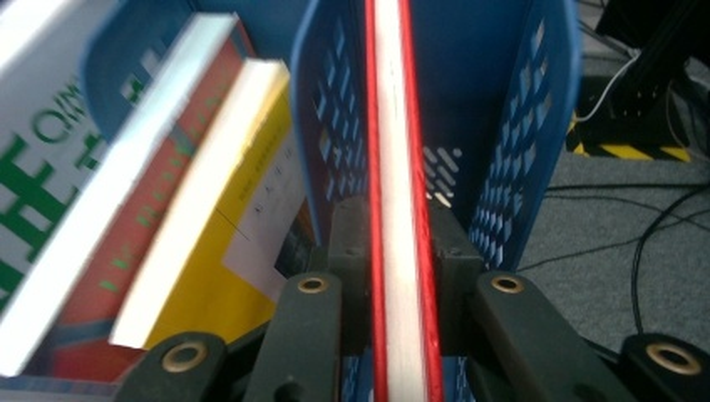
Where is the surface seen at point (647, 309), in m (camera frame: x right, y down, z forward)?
(0.738, 0.267, 0.906)

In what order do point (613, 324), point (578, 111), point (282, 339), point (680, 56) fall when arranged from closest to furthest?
point (282, 339)
point (613, 324)
point (680, 56)
point (578, 111)

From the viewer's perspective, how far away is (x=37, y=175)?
166 mm

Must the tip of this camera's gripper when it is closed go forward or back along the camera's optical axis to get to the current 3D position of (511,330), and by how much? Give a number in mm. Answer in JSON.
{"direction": "back", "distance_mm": 54}

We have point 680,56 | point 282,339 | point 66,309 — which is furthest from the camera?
point 680,56

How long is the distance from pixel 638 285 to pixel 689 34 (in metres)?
0.650

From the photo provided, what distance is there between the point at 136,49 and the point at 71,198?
0.085 meters

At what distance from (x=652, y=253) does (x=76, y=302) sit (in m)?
1.237

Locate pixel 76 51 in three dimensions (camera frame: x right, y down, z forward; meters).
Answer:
(-0.134, -0.073, 0.174)

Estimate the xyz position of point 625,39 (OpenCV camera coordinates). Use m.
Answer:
(0.844, -0.507, 1.119)

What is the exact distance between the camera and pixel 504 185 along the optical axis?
181 millimetres

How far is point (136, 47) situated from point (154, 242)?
0.083 m

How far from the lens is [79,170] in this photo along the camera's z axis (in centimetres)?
18.3

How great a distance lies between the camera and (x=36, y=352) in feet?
0.356

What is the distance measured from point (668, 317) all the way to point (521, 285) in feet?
3.746

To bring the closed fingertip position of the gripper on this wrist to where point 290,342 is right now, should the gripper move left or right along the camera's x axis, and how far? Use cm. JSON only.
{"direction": "left", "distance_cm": 1.9}

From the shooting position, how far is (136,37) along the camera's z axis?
152 mm

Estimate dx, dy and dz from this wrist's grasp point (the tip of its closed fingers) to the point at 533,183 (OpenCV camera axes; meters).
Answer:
(0.055, -0.015, 0.016)

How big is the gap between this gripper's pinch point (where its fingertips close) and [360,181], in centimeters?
10.3

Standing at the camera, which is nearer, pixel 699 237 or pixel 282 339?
pixel 282 339

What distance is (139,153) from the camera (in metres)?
0.141

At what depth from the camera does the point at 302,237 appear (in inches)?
9.20

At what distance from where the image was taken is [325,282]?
0.239 feet

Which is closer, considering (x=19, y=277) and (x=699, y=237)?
(x=19, y=277)

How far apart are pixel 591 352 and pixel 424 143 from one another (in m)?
0.211

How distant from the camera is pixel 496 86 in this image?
196 millimetres

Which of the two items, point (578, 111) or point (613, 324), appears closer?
point (613, 324)
